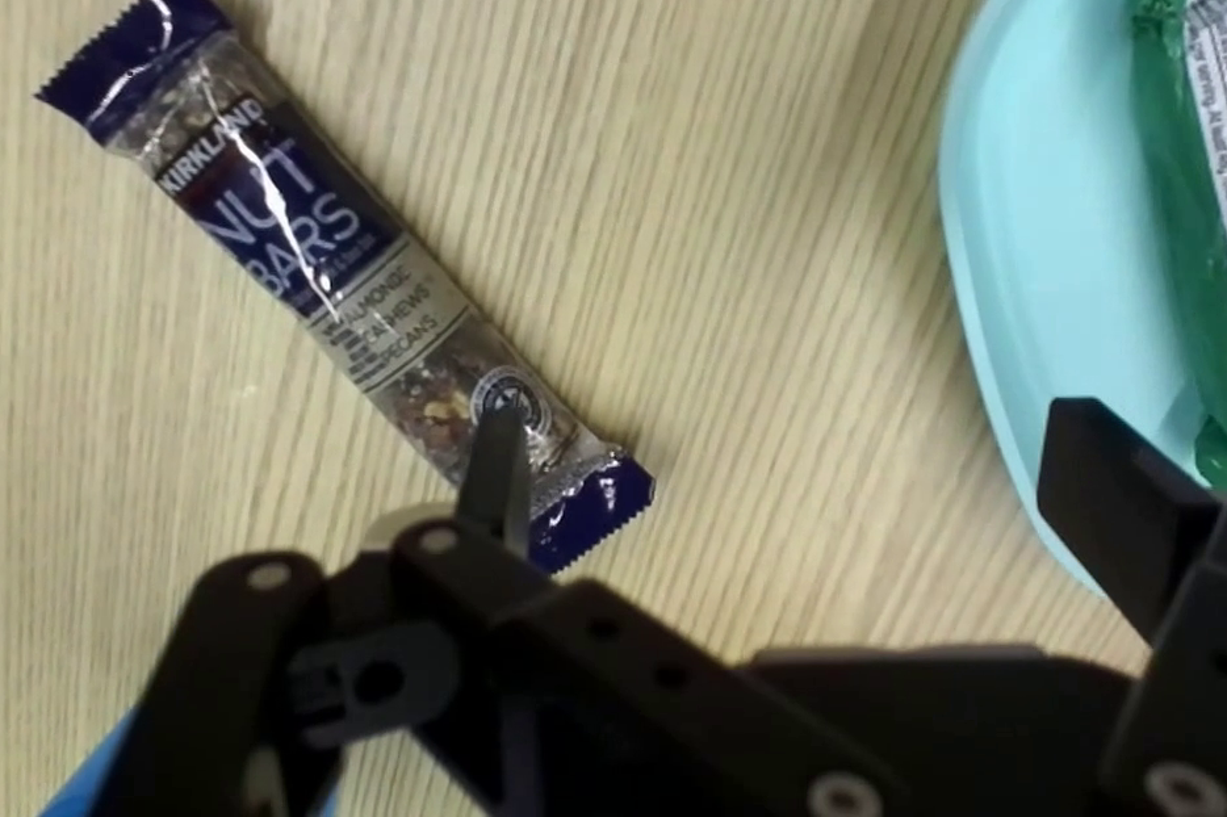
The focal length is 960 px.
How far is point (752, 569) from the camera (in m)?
0.264
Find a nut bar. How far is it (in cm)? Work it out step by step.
Pixel: (347, 279)
Edge pixels: (103, 29), (628, 520)
Apparent size = sqrt((628 - 103)^2 + (520 - 29)^2) = 719 px
Real size: about 16.5 cm
Distance from the camera = focal length * real size / apparent size = 960 * 16.5 / 719 = 22.0 cm
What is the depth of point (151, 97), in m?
0.208
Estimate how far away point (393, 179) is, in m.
0.236
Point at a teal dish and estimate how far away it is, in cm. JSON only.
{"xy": [1070, 267], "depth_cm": 23.2}
